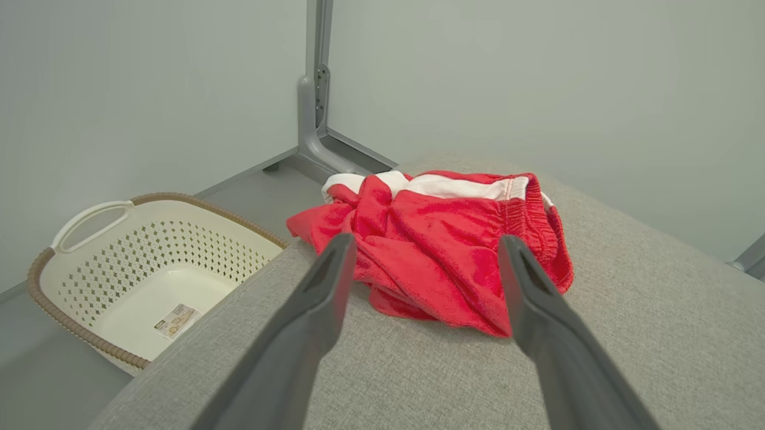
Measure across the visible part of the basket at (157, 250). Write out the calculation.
Actual size ≈ 24.6 cm
Edge pixels: (67, 328), (212, 204)
Apparent size = sqrt((212 - 67)^2 + (328 - 204)^2) = 191 px
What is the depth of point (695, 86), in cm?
55.6
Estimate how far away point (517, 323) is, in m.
0.086
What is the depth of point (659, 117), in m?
0.602
